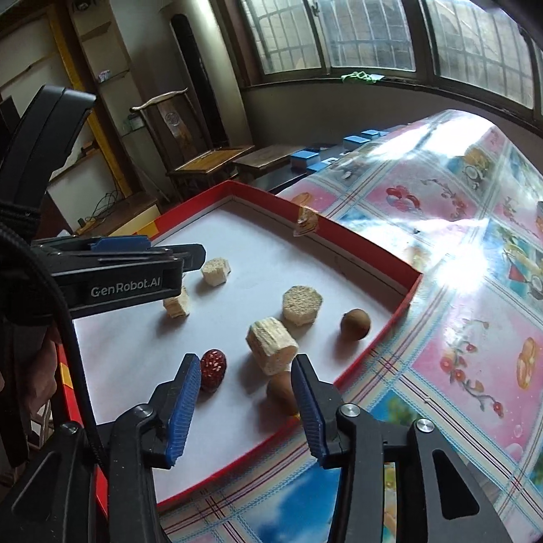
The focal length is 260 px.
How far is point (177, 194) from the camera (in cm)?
159.1
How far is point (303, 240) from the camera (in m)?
0.245
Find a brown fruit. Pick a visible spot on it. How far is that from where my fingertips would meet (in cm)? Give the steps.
Where the fingertips would meet: pixel (244, 367), depth ≈ 12.9 cm
Brown fruit: pixel (354, 325), depth ≈ 15.5 cm
Ahead = object depth − fingertip depth = 15.5 − 12.9 = 2.6 cm
Right of the fingertips ≈ 7.2 cm
Down from the fingertips ≈ -1.8 cm
Total distance = √(ahead² + right² + down²) = √(2.6² + 7.2² + (-1.8)²) = 7.9 cm
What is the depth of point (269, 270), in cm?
22.5
